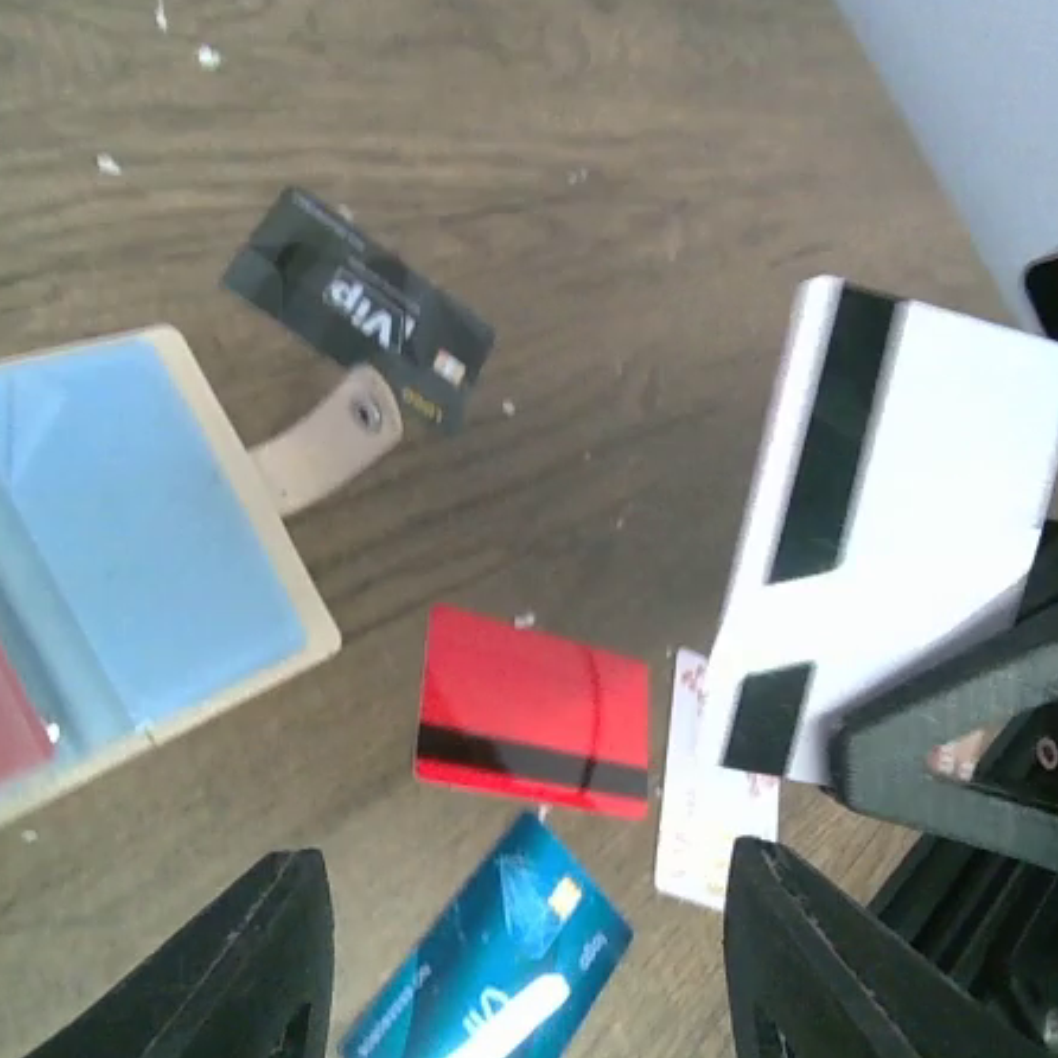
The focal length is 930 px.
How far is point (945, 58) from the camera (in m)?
0.623
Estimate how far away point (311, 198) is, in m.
0.311
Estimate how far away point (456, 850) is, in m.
0.263
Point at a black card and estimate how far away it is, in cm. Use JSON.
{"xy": [361, 307], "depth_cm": 30.7}
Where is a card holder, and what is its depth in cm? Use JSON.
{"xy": [295, 591], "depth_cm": 26.1}
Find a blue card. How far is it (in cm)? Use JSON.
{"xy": [494, 995], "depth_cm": 25.4}
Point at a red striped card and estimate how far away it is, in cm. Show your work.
Position in the image: (537, 710)
Endpoints: (522, 799), (553, 633)
Apparent size = sqrt((553 - 522)^2 + (799 - 633)^2) = 169 px
True size ≈ 5.5 cm
Distance from the camera = focal length * true size / apparent size = 930 * 5.5 / 169 = 30.3 cm
